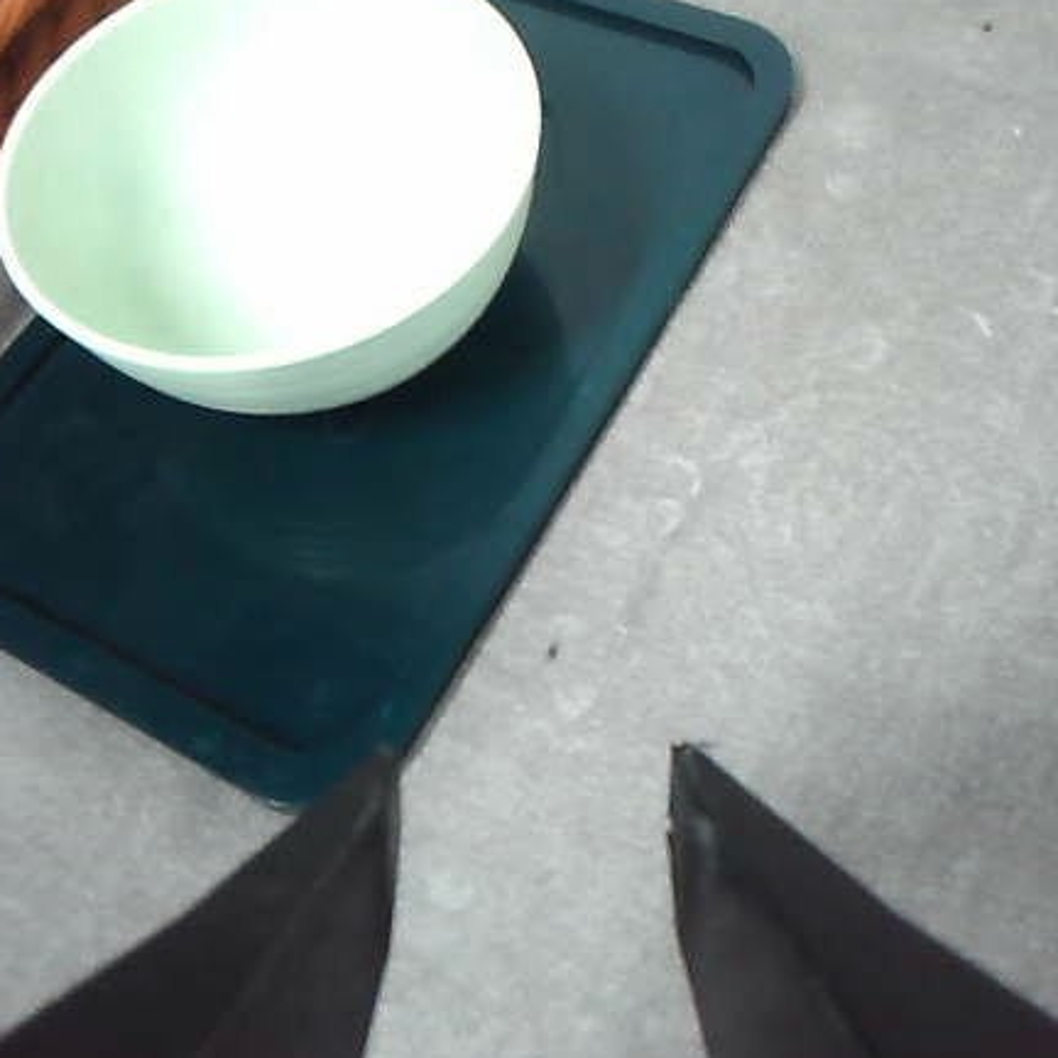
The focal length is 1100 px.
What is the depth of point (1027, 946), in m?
0.23
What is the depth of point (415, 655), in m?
0.27
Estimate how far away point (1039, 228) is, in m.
0.31
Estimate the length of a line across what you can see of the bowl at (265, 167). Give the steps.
True size ~ 13.3 cm
Edge pixels: (21, 112), (520, 237)
Size in pixels = sqrt((520 - 21)**2 + (237 - 112)**2) = 514 px
